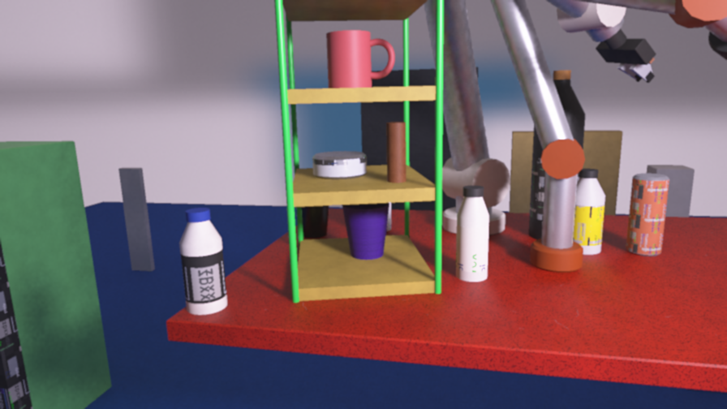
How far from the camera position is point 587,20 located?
3.463 feet

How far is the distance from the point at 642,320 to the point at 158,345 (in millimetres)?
2414

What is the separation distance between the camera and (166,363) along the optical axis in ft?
7.57

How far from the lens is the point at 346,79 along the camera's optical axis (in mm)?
722

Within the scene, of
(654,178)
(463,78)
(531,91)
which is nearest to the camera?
(531,91)

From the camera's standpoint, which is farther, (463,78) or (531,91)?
(463,78)

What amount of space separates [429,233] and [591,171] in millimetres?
323

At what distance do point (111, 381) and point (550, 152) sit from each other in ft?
7.18

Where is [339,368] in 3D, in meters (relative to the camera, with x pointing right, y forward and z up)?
(-0.109, 2.228, -0.749)

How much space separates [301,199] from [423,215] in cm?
54.4

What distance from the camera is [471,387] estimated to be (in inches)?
81.10

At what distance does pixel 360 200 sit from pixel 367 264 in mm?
146

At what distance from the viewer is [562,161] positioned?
72.5 cm

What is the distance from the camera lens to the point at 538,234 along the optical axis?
3.037 ft

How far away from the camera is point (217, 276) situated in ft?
2.10

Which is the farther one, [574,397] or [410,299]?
[574,397]

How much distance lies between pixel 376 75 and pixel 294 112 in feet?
0.59

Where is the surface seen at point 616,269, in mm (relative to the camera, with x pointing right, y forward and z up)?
(394, 763, -102)

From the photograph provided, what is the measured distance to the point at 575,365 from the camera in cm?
52.3

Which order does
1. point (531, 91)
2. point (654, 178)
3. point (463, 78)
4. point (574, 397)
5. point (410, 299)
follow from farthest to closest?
point (574, 397) > point (463, 78) > point (654, 178) > point (531, 91) > point (410, 299)

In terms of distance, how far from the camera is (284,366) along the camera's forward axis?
2.26m

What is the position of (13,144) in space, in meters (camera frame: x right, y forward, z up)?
(-1.275, 1.780, 0.217)

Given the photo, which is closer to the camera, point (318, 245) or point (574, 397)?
point (318, 245)
